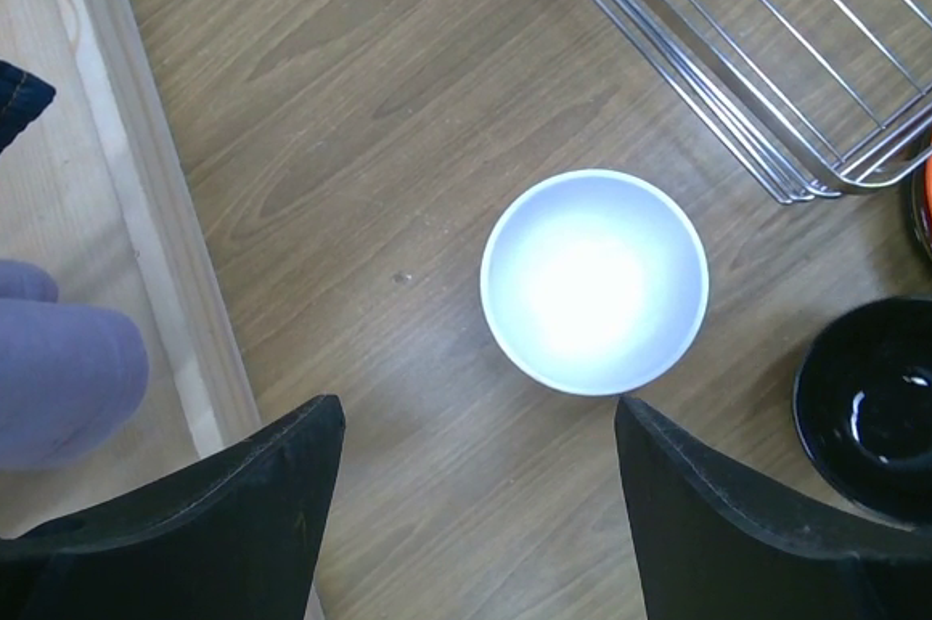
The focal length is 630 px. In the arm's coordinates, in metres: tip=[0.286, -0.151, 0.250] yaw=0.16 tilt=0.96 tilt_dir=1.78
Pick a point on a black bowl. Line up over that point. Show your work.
Black bowl: at (905, 383)
Spot straight below the gripper: (520, 394)
Offset right in the picture ≈ 0.218 m
Offset up in the picture ≈ 0.005 m
Picture right, in the arm's axes = (cos(yaw), sin(yaw)) = (cos(0.16), sin(0.16)) = (0.987, 0.159)
Picture up, in the arm's axes = (-sin(yaw), cos(yaw)) = (-0.159, 0.987)
Move = offset right × picture right + offset up × picture up = 0.218 × (0.987, 0.159) + 0.005 × (-0.159, 0.987) = (0.214, 0.040) m
Goal = tip + move = (0.286, -0.151) + (0.214, 0.040) = (0.500, -0.111) m
Distance to move = √(0.214² + 0.040²) = 0.218 m
Lined up to begin with (within 0.02 m)? 0.218 ≥ 0.02, so no
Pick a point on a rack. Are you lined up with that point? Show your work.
Rack: at (815, 50)
Spot straight below the gripper: (520, 394)
Offset right in the picture ≈ 0.181 m
Offset up in the picture ≈ 0.208 m
Picture right, in the arm's axes = (cos(yaw), sin(yaw)) = (cos(0.16), sin(0.16)) = (0.987, 0.159)
Picture up, in the arm's axes = (-sin(yaw), cos(yaw)) = (-0.159, 0.987)
Move = offset right × picture right + offset up × picture up = 0.181 × (0.987, 0.159) + 0.208 × (-0.159, 0.987) = (0.146, 0.234) m
Goal = tip + move = (0.286, -0.151) + (0.146, 0.234) = (0.432, 0.083) m
Distance to move = √(0.146² + 0.234²) = 0.276 m
Lined up (within 0.02 m)? 0.276 ≥ 0.02, so no
